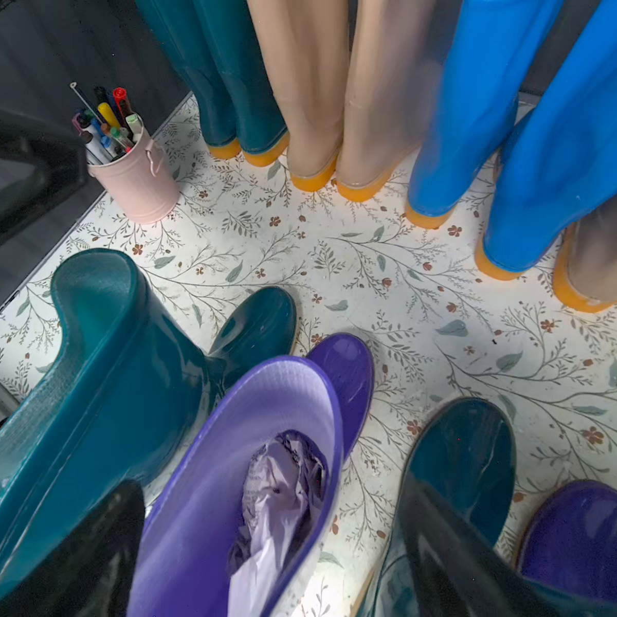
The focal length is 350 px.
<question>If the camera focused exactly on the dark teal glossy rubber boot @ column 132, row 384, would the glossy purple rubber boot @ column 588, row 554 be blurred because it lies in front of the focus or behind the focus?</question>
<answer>Behind the focus.</answer>
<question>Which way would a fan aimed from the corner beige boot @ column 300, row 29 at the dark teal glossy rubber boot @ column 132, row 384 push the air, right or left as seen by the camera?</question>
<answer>Left.</answer>
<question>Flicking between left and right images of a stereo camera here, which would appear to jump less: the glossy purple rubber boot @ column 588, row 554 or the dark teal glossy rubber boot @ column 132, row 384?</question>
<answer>The glossy purple rubber boot.</answer>
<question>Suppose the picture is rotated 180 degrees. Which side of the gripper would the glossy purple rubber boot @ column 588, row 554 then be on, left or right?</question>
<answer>Left.</answer>
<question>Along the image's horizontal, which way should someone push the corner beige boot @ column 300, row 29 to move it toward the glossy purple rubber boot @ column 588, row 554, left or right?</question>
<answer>Right.</answer>
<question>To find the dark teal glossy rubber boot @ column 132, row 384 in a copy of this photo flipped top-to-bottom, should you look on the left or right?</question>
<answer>Left.</answer>
